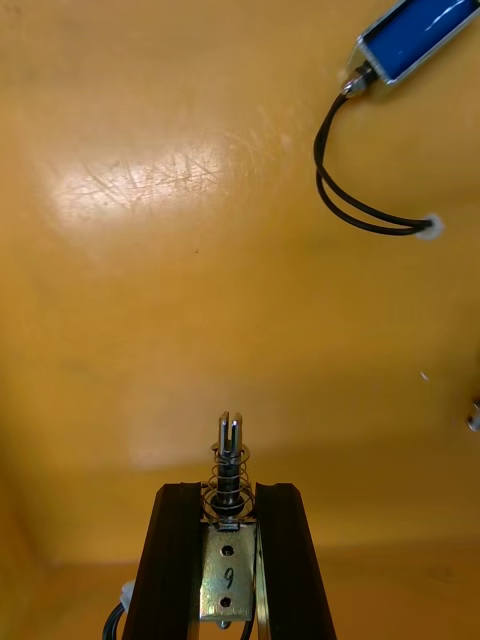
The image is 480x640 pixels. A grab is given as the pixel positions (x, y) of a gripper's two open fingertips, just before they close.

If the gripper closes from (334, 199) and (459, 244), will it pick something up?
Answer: Yes

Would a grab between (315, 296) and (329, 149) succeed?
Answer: No

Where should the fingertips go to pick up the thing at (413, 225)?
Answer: [[369, 264], [397, 171]]

